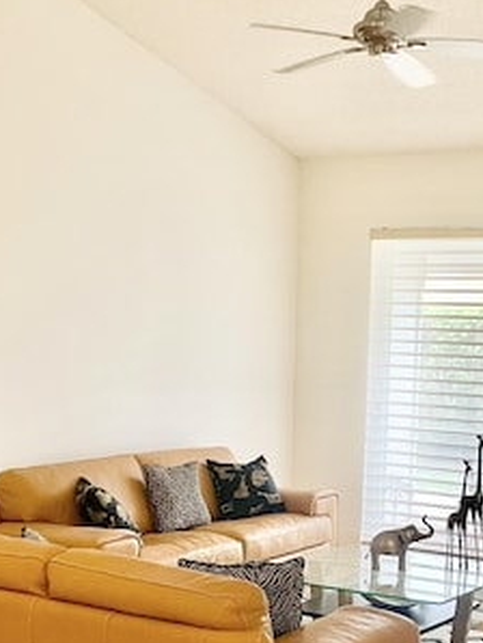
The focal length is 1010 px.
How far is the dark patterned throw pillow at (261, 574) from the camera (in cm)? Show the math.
Opposite edges: (178, 565), (304, 563)
Physical span ≈ 40.2 cm
Apparent span = sqrt((304 - 178)^2 + (565 - 563)^2) = 126 px
Distance from the camera = focal length * physical span / apparent span = 1010 * 40.2 / 126 = 322.2 cm
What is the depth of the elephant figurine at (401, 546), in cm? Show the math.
Opposite edges: (369, 556), (434, 533)
Physical span ≈ 33.9 cm
Apparent span = sqrt((434 - 369)^2 + (556 - 533)^2) = 69 px
Distance from the camera = focal length * physical span / apparent span = 1010 * 33.9 / 69 = 496.2 cm
